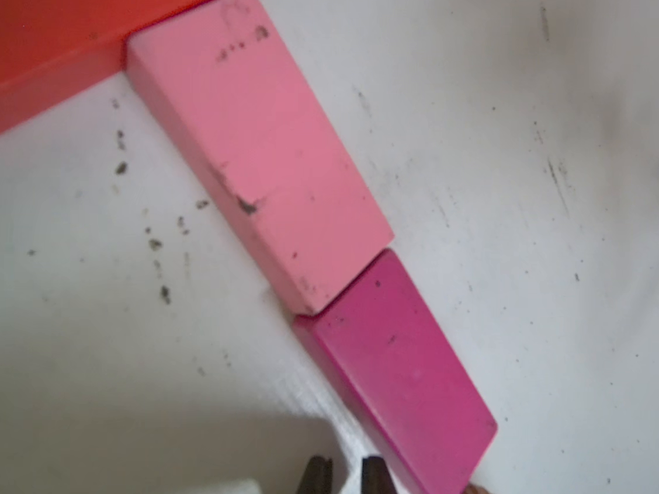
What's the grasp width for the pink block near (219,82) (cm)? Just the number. 3.1
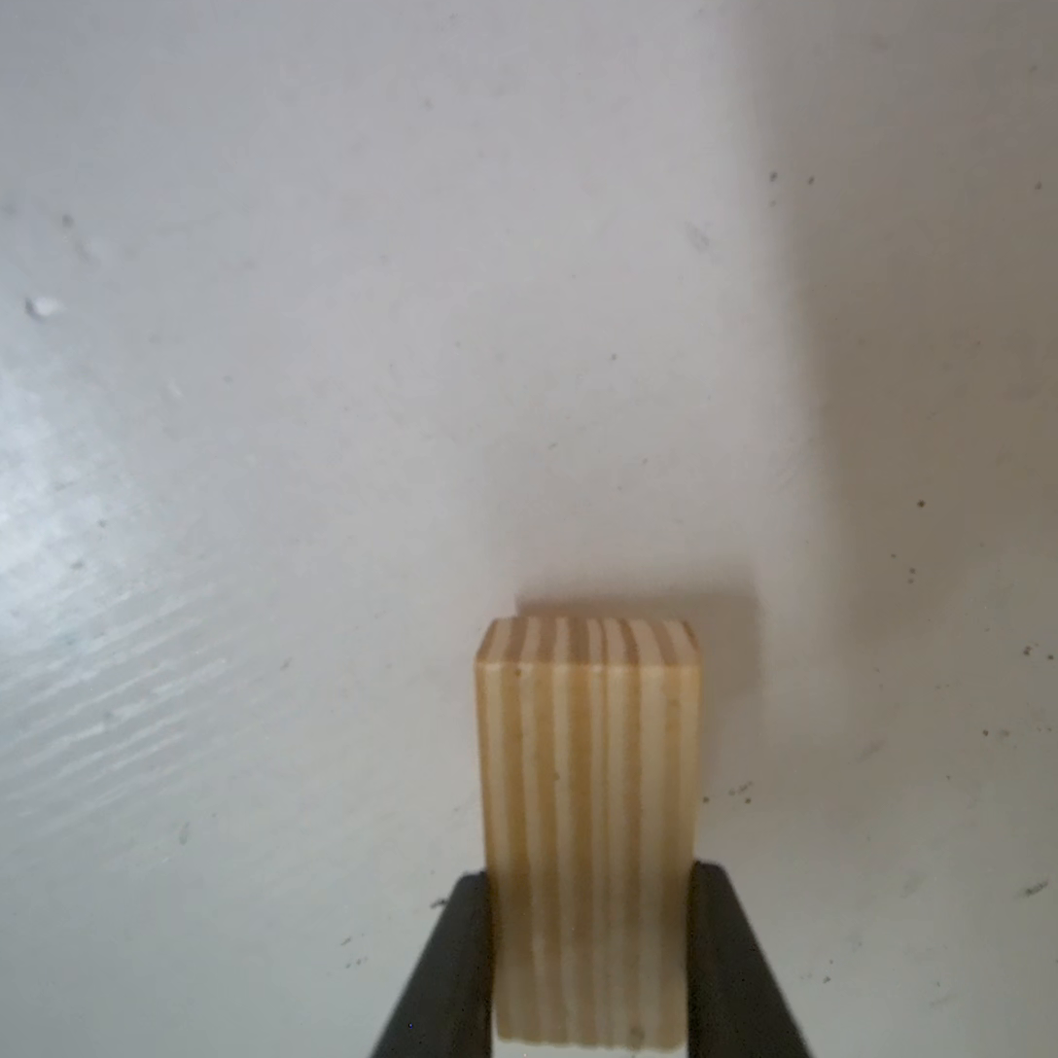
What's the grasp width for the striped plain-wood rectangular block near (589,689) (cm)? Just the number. 2.9
